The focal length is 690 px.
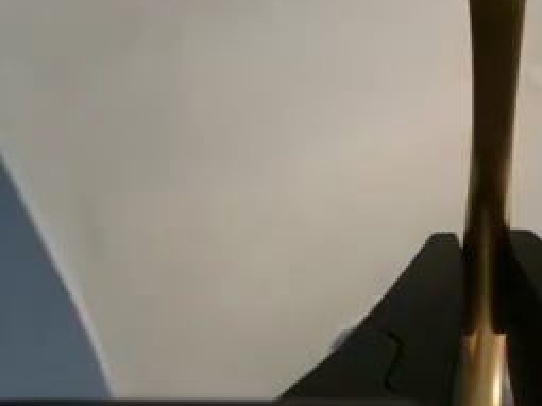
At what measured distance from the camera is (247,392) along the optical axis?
243 mm

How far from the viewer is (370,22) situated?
0.171 meters

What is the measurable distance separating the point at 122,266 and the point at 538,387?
12.8cm

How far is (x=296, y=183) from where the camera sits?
0.194 metres

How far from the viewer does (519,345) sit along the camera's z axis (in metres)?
0.086

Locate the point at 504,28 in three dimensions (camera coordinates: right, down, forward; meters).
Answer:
(0.029, -0.022, 0.082)

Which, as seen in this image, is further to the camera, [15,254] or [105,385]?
[105,385]

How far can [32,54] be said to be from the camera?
0.144m

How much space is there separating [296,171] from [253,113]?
0.025 meters

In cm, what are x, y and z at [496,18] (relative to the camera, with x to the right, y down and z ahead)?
(2.8, -2.3, 8.1)

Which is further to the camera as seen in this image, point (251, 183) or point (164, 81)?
point (251, 183)

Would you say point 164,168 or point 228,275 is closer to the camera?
point 164,168

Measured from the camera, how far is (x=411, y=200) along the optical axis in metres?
0.220

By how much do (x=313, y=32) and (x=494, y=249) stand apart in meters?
0.086

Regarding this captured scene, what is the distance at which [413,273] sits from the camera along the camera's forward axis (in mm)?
88

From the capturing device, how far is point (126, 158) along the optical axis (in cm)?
16.7
